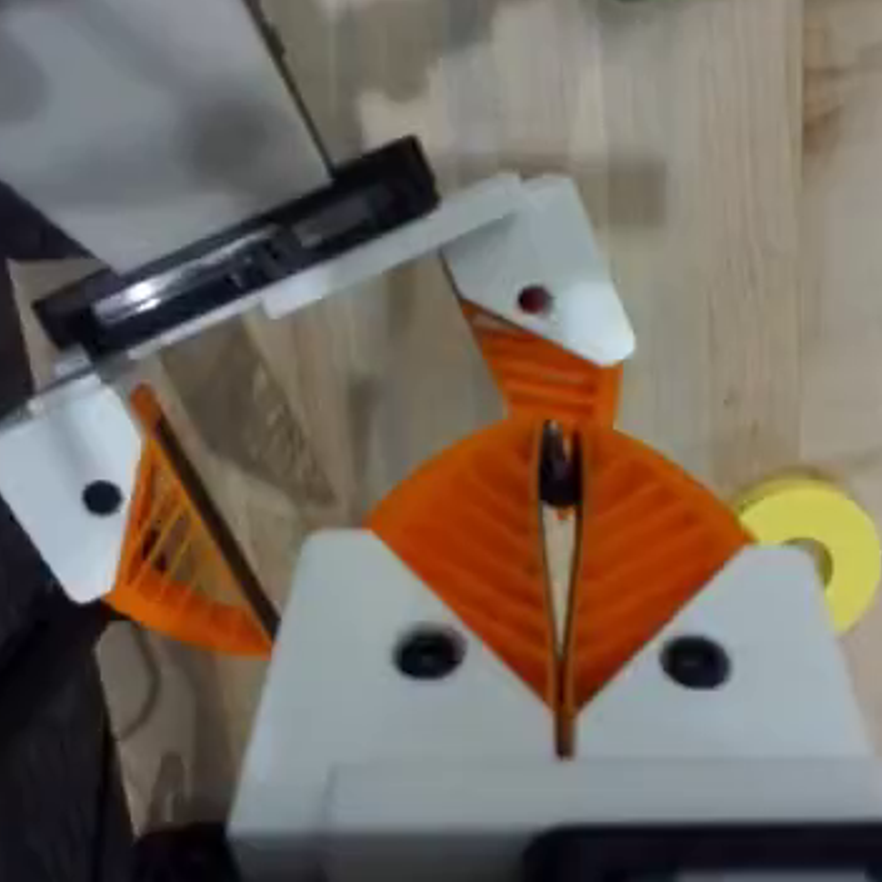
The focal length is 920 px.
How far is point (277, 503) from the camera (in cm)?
43.7
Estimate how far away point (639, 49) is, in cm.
40.6
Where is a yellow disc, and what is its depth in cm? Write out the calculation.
Position in the image: (800, 508)
Endpoints: (769, 480), (873, 596)
Size in the image = √((873 - 769)² + (596 - 480)²) = 156 px
Physical size ≈ 8.3 cm
Distance = focal length · physical size / size in the image = 920 · 8.3 / 156 = 48.9 cm
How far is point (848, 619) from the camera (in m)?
0.471
